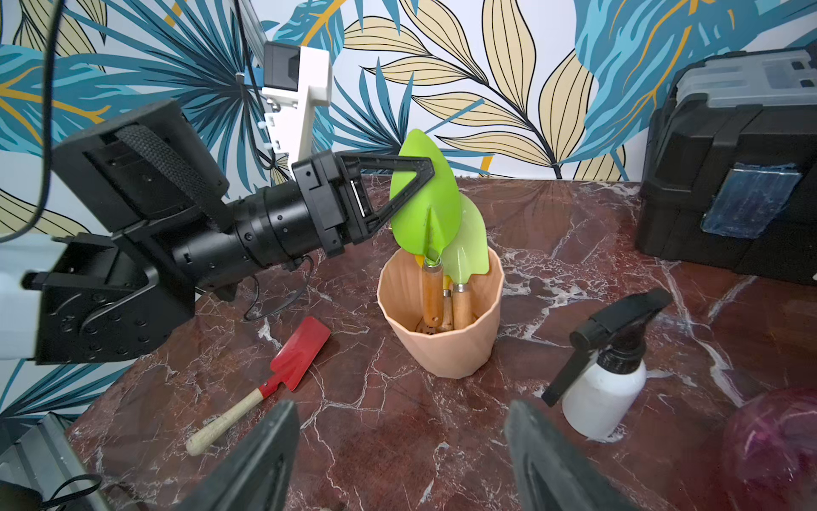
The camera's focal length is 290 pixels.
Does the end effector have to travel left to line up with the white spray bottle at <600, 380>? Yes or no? No
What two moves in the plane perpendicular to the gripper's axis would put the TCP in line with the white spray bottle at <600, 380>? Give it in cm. Right 15.4 centimetres; down 9.6 centimetres
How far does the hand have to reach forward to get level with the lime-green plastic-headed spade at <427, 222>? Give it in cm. Approx. 18.5 centimetres
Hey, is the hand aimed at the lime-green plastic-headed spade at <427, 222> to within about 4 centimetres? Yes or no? Yes
